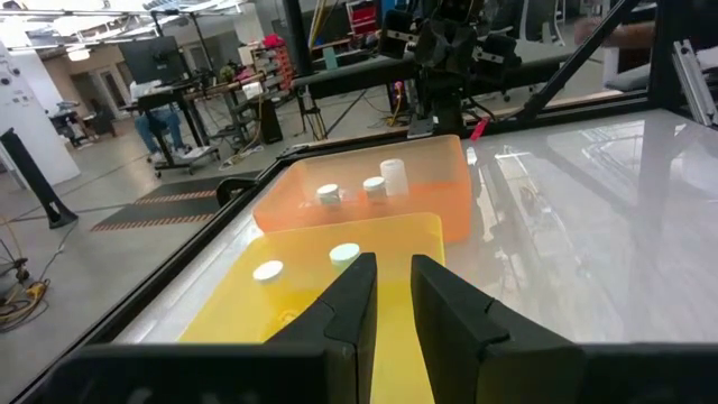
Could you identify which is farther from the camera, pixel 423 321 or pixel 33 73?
pixel 33 73

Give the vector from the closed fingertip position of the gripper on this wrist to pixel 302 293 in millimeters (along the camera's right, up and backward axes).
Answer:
(-76, -78, -292)

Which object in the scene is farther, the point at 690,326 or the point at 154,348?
the point at 690,326

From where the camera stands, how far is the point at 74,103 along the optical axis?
176.96 inches

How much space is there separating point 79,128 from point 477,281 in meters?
5.749

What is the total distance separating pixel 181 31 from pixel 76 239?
2.814m

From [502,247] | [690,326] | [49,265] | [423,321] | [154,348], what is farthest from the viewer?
[49,265]

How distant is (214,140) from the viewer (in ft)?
13.498

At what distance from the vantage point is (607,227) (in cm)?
41.2

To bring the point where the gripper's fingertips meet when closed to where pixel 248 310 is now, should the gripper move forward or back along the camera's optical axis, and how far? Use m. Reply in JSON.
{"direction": "forward", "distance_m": 0.249}

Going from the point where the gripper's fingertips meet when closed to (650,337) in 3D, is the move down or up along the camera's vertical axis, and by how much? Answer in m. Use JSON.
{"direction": "down", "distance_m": 0.088}

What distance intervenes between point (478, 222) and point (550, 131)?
12.11 inches

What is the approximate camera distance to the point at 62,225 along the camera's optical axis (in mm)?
3112

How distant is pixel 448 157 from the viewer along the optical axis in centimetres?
53.5

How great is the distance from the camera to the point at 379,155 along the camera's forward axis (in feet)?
1.791

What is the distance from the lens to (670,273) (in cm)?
33.9

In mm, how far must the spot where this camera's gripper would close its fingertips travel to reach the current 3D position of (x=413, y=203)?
311

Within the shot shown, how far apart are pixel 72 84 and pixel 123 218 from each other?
9.345 ft

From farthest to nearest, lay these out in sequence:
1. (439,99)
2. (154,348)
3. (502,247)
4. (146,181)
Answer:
(146,181), (439,99), (502,247), (154,348)

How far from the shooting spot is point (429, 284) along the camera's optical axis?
0.277 feet

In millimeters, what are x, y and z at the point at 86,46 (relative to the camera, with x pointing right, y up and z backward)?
(-3341, 1932, -4361)

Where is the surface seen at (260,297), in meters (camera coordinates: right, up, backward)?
(-0.106, -0.096, -0.379)

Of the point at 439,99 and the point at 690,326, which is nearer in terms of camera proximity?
the point at 690,326

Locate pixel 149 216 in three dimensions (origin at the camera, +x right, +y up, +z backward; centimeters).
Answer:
(-165.9, -8.0, -281.9)

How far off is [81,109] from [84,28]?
0.978m

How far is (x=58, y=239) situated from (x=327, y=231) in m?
3.414

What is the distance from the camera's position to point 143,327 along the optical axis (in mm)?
458
